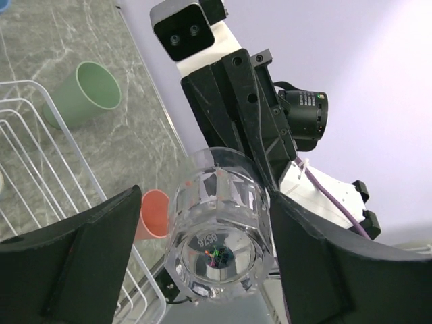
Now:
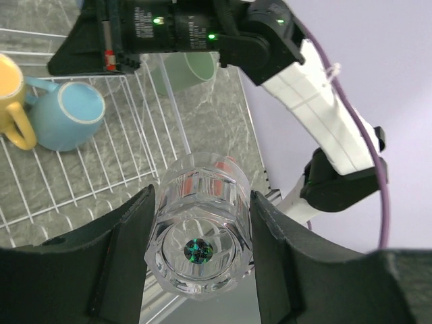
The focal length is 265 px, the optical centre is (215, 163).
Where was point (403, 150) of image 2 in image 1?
[323, 143]
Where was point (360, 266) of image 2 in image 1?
on the gripper
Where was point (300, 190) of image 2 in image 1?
hidden
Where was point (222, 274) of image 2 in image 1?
moved
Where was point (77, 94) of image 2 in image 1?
out of view
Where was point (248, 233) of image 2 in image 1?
moved
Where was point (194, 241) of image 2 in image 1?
moved
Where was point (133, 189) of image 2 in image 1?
hidden
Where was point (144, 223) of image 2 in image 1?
on the gripper
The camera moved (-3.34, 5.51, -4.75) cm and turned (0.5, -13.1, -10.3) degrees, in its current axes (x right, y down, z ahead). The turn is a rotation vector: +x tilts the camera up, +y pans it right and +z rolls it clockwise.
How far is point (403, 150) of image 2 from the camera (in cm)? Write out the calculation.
Same point in image 1: (323, 143)
Lens distortion: small
Without the rotation = (323, 143) rotated by (-0.5, 13.1, 10.3) degrees = (404, 171)
Parallax in y = 171 − 150 = 21 px
Pixels from centre = 171 − 163 = 8 px
Depth = (focal length × move down − pixels from centre × move ahead) / parallax = (265 × 5.51 − 8 × (-4.75)) / 21 = (1460.15 − (-38)) / 21 = 1498.15 / 21 = 71.3 cm
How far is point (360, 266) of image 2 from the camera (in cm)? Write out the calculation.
Same point in image 1: it moves with the camera, so can't triangulate
Depth by eye ≈ 4.2 cm
